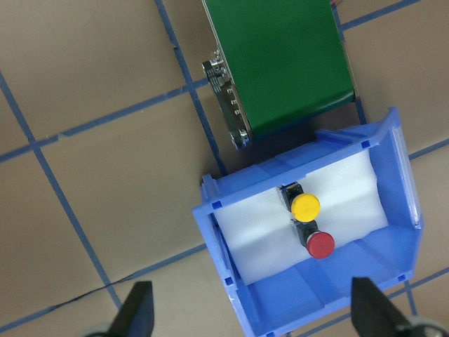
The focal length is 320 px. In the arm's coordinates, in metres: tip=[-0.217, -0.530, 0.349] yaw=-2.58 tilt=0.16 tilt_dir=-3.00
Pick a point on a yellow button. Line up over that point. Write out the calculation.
Yellow button: pixel (306, 206)
Going straight down, the gripper lands at: (201, 171)
Error right in the picture ≈ 0.128 m
Error up in the picture ≈ -0.035 m
Picture right, in the arm's axes = (cos(yaw), sin(yaw)) = (cos(-2.58), sin(-2.58)) = (-0.846, -0.533)
Picture up, in the arm's axes = (-sin(yaw), cos(yaw)) = (0.533, -0.846)
Move = error right × picture right + error up × picture up = 0.128 × (-0.846, -0.533) + (-0.035) × (0.533, -0.846) = (-0.127, -0.039) m
Goal = tip + move = (-0.217, -0.530) + (-0.127, -0.039) = (-0.344, -0.569) m
Distance to move = √((-0.127)² + (-0.039)²) = 0.133 m
Already lined up (within 0.02 m)? 0.133 ≥ 0.02, so no
